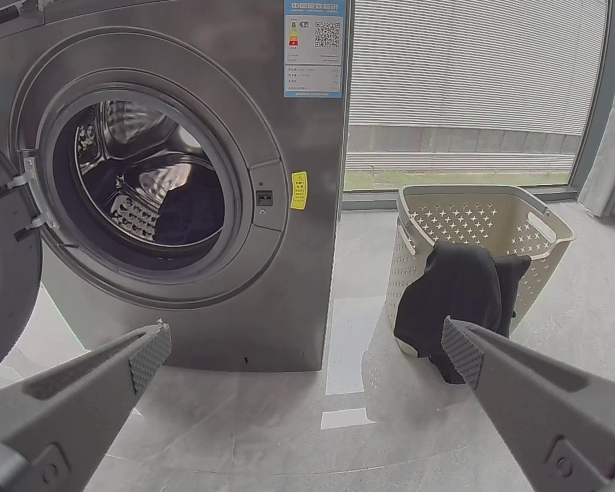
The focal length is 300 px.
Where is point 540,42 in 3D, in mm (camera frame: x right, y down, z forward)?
(1077, -847, 897)

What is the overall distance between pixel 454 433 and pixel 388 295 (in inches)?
14.85

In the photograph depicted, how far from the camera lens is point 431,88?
1017 millimetres

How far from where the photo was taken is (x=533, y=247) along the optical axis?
2.137 feet

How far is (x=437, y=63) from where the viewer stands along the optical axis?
95.4 cm

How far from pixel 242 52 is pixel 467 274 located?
48.1 centimetres

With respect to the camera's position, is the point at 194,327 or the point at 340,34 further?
the point at 194,327

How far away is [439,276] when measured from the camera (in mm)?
489

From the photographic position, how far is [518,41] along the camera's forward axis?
897 mm

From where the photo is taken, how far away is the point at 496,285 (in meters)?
0.48

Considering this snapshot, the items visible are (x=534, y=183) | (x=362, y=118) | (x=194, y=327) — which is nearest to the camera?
(x=194, y=327)

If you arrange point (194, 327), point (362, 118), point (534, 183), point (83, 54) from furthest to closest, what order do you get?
point (534, 183), point (362, 118), point (194, 327), point (83, 54)

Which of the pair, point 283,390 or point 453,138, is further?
point 453,138

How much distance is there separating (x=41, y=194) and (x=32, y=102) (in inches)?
6.10

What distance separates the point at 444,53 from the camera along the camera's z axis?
92.6 centimetres

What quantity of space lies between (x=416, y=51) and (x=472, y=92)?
331mm

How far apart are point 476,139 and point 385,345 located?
1024 mm

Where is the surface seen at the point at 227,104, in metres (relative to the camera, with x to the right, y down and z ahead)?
(-0.094, -0.162, 0.310)

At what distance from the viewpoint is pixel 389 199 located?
1228mm

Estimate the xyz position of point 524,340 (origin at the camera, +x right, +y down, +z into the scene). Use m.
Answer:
(0.597, 0.291, 0.717)

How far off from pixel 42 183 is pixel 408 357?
2.757ft

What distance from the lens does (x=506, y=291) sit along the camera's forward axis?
1.656 feet

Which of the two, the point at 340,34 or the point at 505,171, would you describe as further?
the point at 505,171
